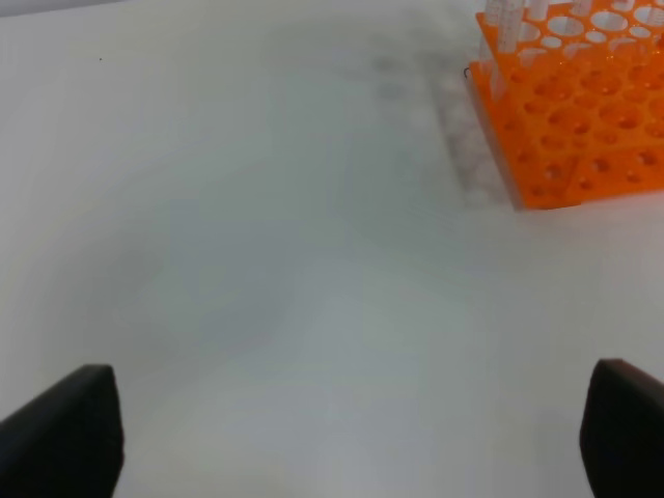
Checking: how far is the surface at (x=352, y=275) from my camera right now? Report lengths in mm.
400mm
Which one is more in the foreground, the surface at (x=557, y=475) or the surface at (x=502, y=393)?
the surface at (x=557, y=475)
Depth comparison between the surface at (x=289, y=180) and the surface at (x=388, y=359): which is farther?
the surface at (x=289, y=180)
